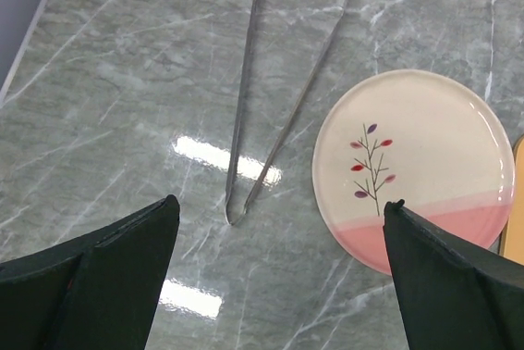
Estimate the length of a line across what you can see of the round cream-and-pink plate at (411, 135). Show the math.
Physical size ≈ 20.7 cm
Edges: (315, 192), (508, 140)
Size in pixels = sqrt((508 - 315)^2 + (192 - 140)^2) = 200 px
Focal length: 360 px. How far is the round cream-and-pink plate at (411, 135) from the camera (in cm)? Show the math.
Distance from the camera = focal length * physical size / size in pixels = 360 * 20.7 / 200 = 37.3 cm
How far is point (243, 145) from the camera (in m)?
0.361
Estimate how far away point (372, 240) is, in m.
0.356
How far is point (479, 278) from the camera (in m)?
0.074
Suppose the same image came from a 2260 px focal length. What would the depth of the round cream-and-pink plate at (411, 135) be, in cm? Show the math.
Distance from the camera = focal length * physical size / size in pixels = 2260 * 20.7 / 200 = 233.9 cm
